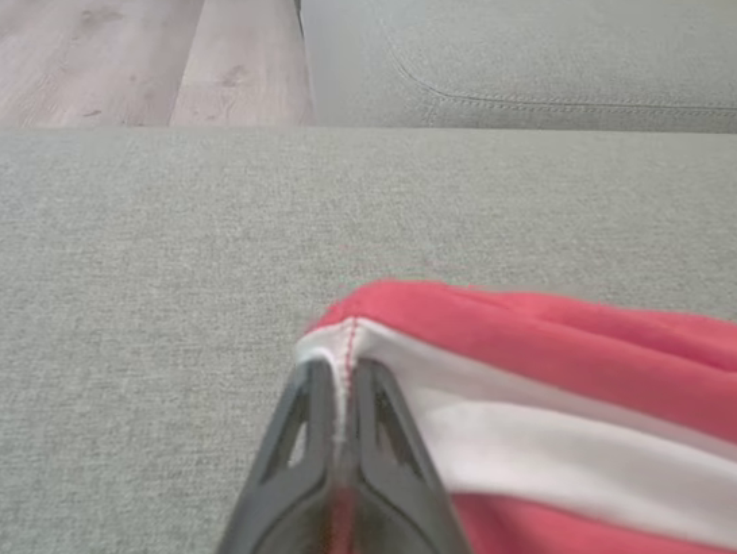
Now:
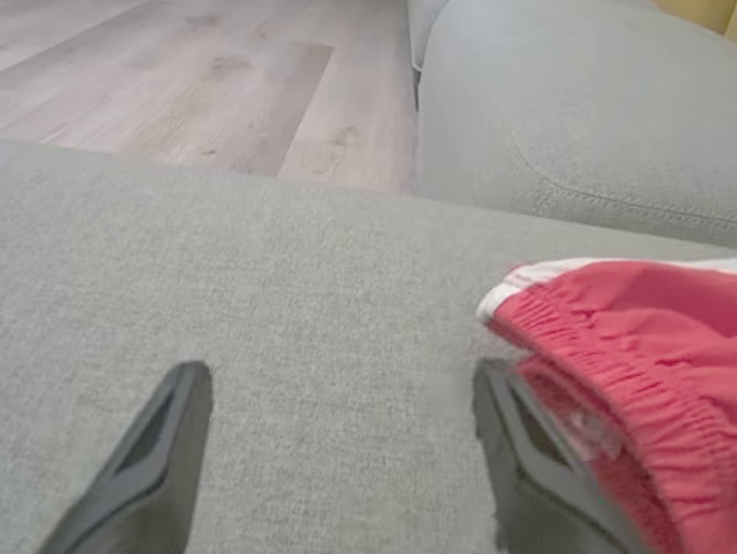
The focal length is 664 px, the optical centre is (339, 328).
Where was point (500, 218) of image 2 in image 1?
[380, 133]
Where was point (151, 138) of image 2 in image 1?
[28, 108]
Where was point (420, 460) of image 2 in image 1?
hidden
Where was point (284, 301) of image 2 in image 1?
[158, 252]
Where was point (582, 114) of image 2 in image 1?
[458, 17]
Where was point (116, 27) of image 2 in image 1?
out of view
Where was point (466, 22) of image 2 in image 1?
out of view
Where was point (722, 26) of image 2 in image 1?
out of view
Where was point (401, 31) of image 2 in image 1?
out of view
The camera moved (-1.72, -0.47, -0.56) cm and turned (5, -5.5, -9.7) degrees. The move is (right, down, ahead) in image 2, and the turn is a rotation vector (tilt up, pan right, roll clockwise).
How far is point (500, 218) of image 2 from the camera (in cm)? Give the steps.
Same point in image 1: (380, 133)
Lens distortion: small
Without the rotation = (380, 133) rotated by (-5, 5.5, 9.7) degrees = (470, 207)
Disparity in x = 470 - 500 = -30 px
Pixels from centre = 470 - 339 = 131 px
Depth = (focal length * move right - pixels from centre * move ahead) / disparity = (664 * (-1.72) - 131 * (-0.56)) / (-30) = (-1142.08 - (-73.36)) / (-30) = -1068.72 / (-30) = 35.6 cm
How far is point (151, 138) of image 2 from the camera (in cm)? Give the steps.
Same point in image 1: (28, 108)
Lens distortion: small
Without the rotation = (28, 108) rotated by (-5, 5.5, 9.7) degrees = (143, 136)
Disparity in x = 143 - 151 = -8 px, too small to triangulate
Estimated depth: about 132.1 cm
